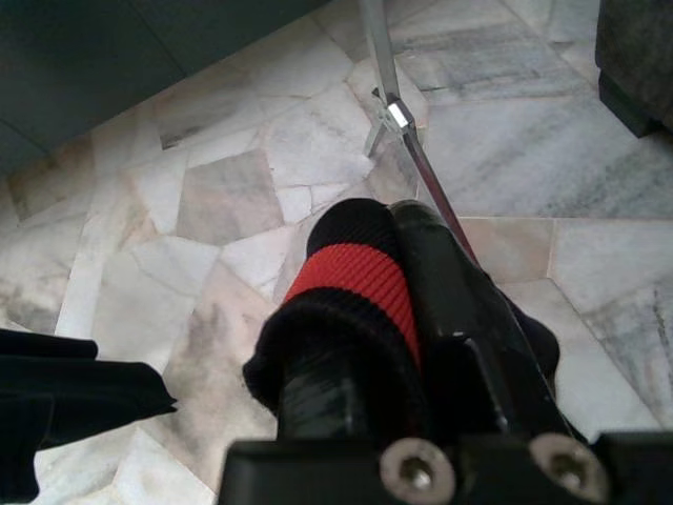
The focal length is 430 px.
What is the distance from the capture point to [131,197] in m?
1.167

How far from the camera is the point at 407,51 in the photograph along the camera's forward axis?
1.077 m

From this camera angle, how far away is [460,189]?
86.5cm

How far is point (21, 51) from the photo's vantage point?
32.04 inches

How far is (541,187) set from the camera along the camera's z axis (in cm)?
81.7

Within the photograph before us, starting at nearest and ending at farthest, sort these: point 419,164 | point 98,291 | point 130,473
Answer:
1. point 419,164
2. point 130,473
3. point 98,291

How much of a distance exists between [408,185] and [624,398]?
20.82 inches

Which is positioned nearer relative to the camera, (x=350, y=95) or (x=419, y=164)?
(x=419, y=164)

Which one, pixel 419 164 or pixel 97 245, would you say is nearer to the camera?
pixel 419 164

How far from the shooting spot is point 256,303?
2.961 feet

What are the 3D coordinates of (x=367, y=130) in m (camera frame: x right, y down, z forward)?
(0.072, -0.275, 1.006)

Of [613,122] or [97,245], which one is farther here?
[97,245]

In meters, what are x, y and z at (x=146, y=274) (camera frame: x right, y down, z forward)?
(-0.462, 0.065, 1.030)

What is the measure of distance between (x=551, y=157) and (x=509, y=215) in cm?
15.2

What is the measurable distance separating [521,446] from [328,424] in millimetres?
31

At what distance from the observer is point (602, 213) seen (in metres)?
0.762

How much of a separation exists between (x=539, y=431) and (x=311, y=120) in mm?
1073

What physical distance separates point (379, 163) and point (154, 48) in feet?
1.732

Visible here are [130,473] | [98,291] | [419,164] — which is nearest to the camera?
[419,164]

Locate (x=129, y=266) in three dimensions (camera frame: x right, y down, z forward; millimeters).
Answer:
(-517, 49, 1057)

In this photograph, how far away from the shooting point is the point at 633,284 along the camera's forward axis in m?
0.697

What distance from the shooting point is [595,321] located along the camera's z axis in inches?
27.25

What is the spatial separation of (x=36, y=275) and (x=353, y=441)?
1369 mm
